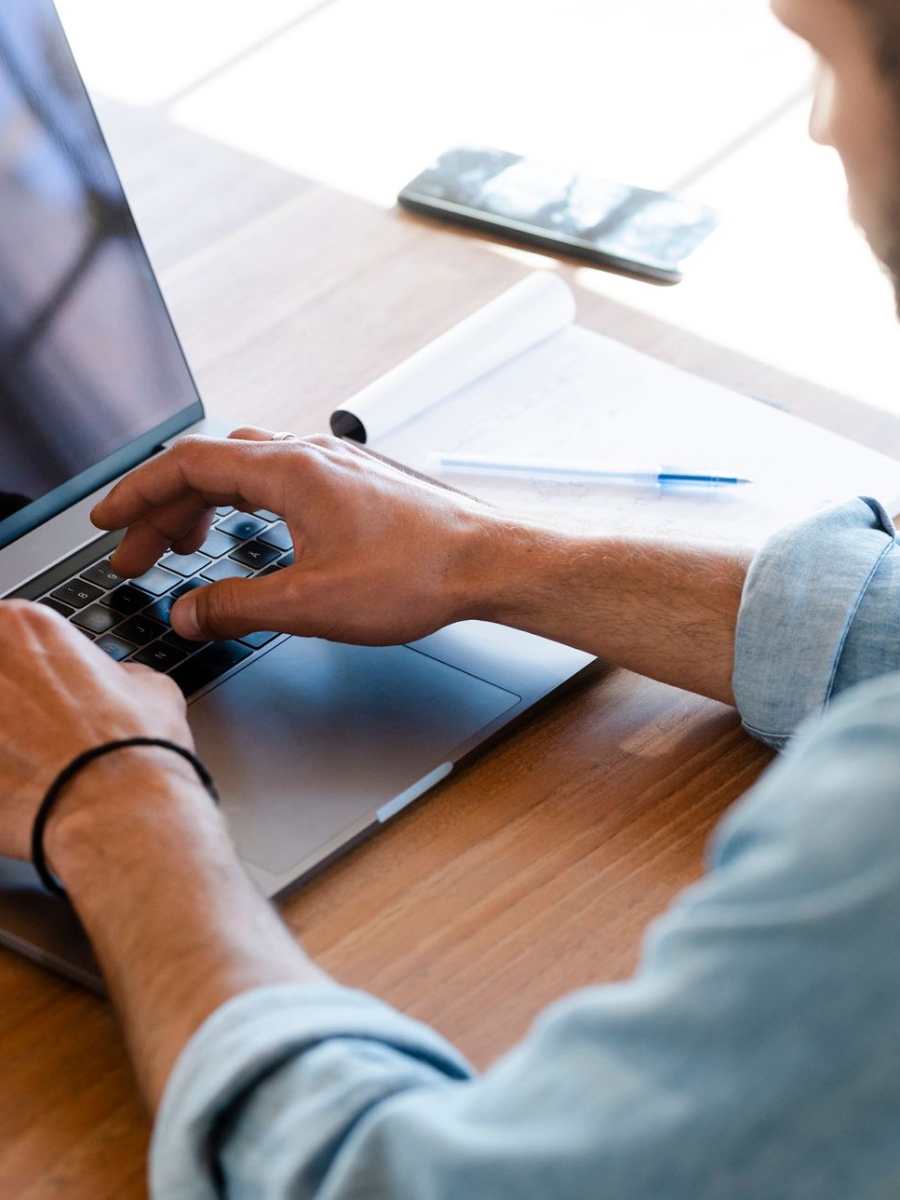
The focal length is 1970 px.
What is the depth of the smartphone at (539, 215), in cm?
153.9
